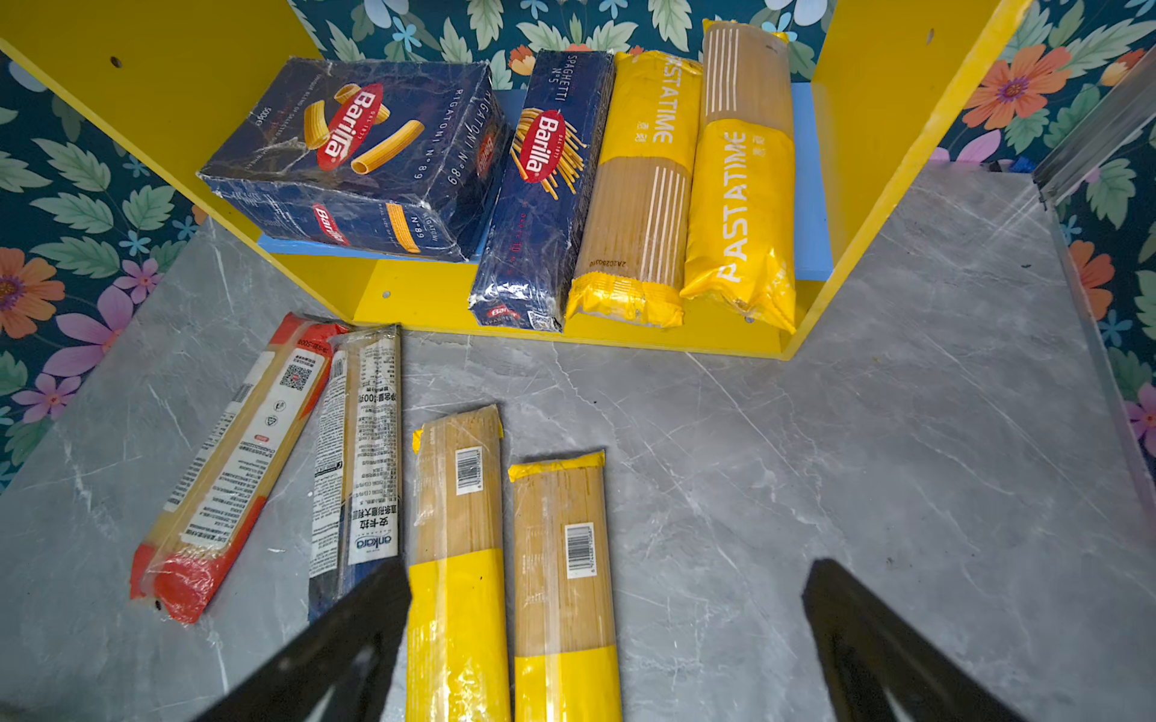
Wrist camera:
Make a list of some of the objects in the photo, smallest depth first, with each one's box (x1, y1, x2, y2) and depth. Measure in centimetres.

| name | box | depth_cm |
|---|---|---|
| yellow spaghetti package | [681, 20, 795, 333] | 24.8 |
| dark blue spaghetti package | [469, 51, 615, 332] | 26.4 |
| yellow spaghetti package | [567, 51, 703, 327] | 26.7 |
| yellow shelf | [0, 0, 1030, 359] | 29.3 |
| blue Barilla pasta box | [198, 58, 511, 261] | 30.1 |
| yellow spaghetti package | [509, 451, 623, 722] | 30.6 |
| yellow spaghetti package | [406, 406, 511, 722] | 31.2 |
| dark blue spaghetti package | [308, 326, 404, 622] | 36.1 |
| red spaghetti package | [130, 313, 348, 624] | 38.1 |

